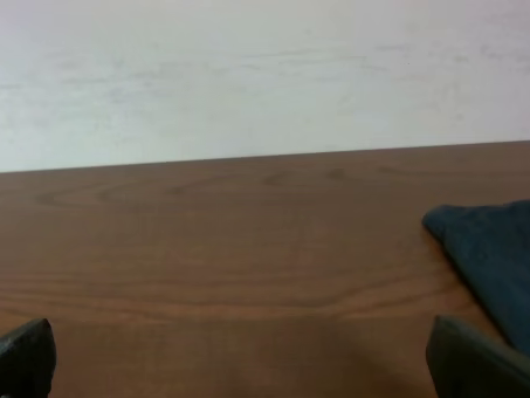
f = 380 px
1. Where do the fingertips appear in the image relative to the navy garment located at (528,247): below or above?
below
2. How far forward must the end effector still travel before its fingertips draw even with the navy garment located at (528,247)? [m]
0.219
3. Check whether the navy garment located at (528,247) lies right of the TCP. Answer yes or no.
yes
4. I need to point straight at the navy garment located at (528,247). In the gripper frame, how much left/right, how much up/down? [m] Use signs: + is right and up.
[0.256, -0.098]
